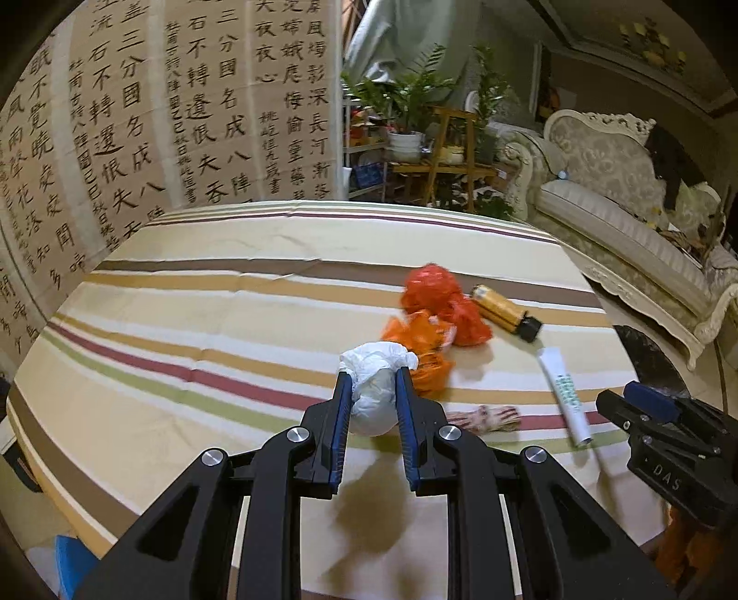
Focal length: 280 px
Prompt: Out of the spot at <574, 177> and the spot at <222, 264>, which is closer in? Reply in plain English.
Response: Should be the spot at <222, 264>.

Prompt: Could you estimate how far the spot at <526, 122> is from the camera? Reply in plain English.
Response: That's 112.2 inches.

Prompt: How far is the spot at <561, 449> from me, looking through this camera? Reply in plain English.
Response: About 5.9 inches.

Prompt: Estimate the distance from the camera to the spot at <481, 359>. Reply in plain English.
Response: That's 8.3 inches.

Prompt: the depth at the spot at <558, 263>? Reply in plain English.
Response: Depth: 12.9 inches.

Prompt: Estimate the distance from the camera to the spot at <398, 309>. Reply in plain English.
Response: The spot at <398, 309> sits about 9.9 inches away.

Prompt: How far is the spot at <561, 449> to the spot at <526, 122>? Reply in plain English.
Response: Straight line: 170.3 inches.

